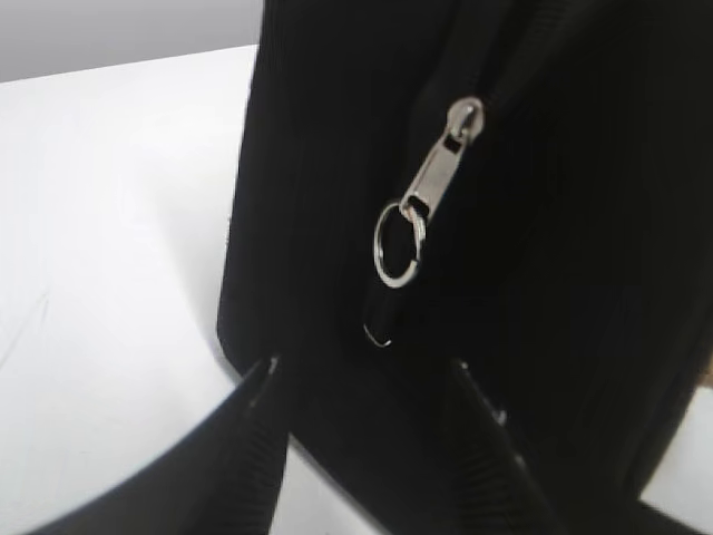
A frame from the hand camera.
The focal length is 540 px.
the surface at (660, 376) camera distance:
12 cm.
the surface at (404, 282) or the surface at (227, 474) farther away:
The surface at (404, 282).
camera proximity the surface at (593, 214) vs the surface at (570, 480):
The surface at (570, 480).
estimated depth of the surface at (647, 124):
11 cm.
